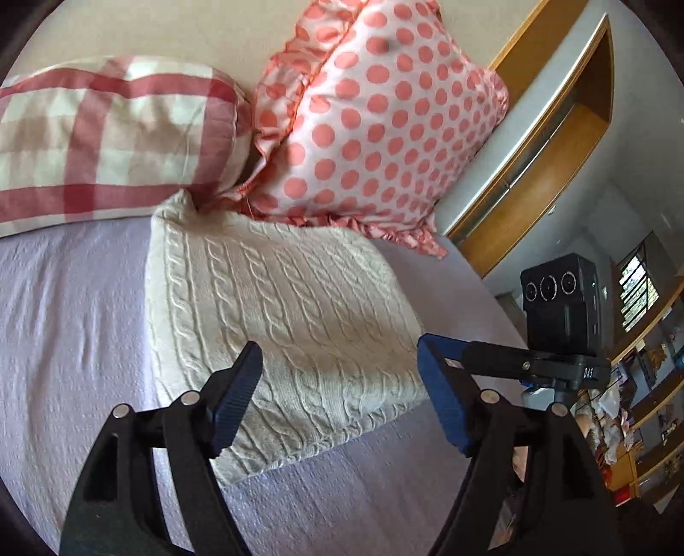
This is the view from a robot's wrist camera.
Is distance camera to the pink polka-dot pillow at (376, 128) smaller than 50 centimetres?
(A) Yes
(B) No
(A)
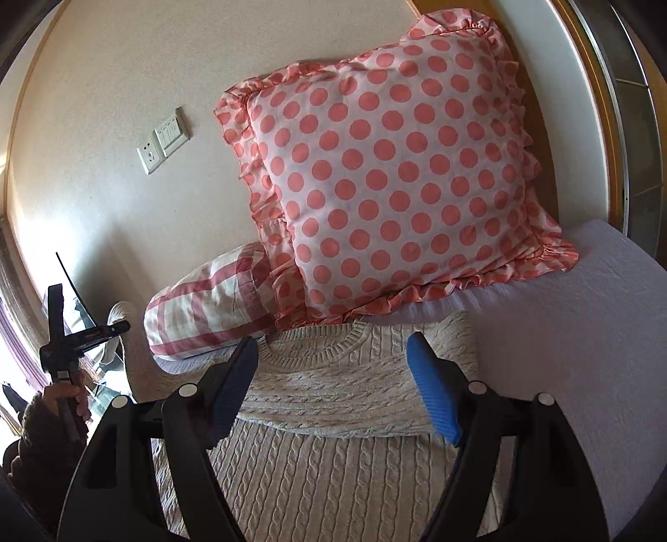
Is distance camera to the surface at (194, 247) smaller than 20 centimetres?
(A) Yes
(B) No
(B)
